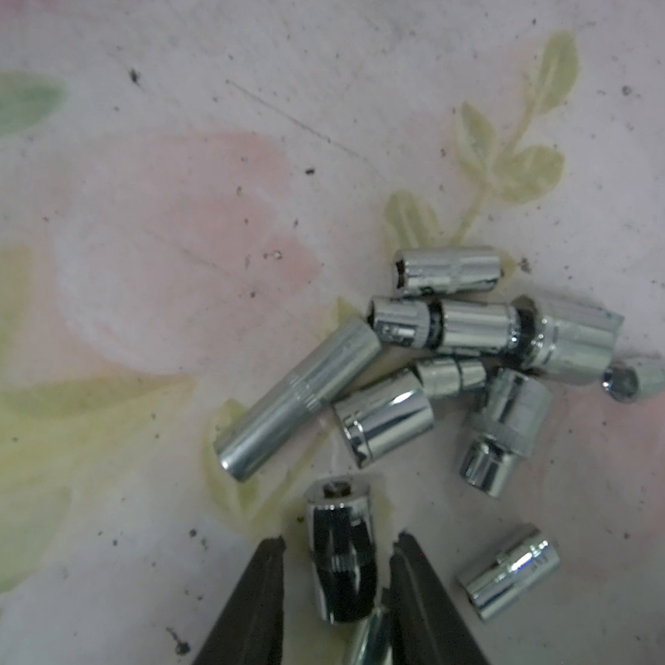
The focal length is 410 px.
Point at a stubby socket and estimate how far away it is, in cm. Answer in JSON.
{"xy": [509, 417], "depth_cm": 10.3}
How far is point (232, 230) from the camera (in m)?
0.105
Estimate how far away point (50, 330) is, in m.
0.098
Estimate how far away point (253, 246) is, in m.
0.106
